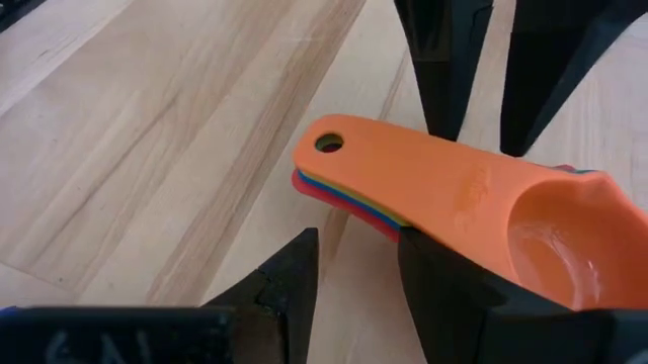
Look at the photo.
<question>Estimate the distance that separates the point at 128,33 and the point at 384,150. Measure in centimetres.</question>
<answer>The distance of the point at 128,33 from the point at 384,150 is about 19.2cm.</answer>
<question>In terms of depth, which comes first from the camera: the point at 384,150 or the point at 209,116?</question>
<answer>In the comparison between the point at 384,150 and the point at 209,116, the closer to the camera is the point at 384,150.</answer>
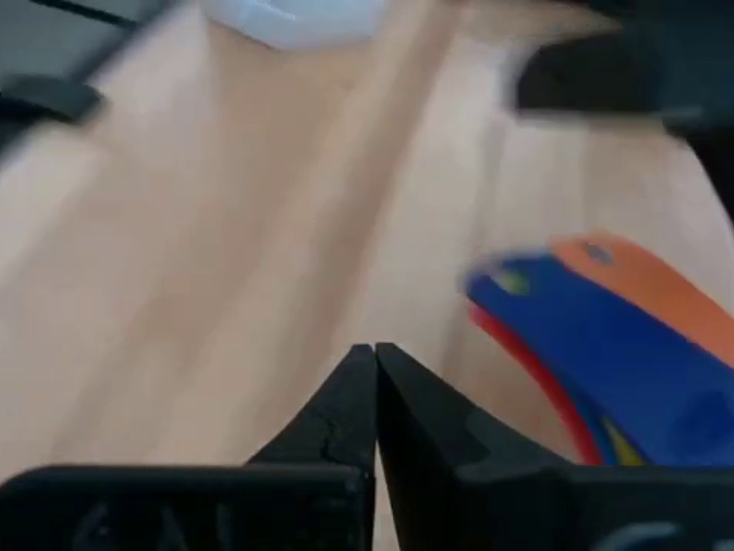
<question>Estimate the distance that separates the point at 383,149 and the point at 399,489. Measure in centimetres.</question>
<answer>The distance of the point at 383,149 from the point at 399,489 is about 21.3cm.</answer>
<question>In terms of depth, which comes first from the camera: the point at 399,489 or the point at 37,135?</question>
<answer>In the comparison between the point at 399,489 and the point at 37,135, the closer to the camera is the point at 399,489.</answer>
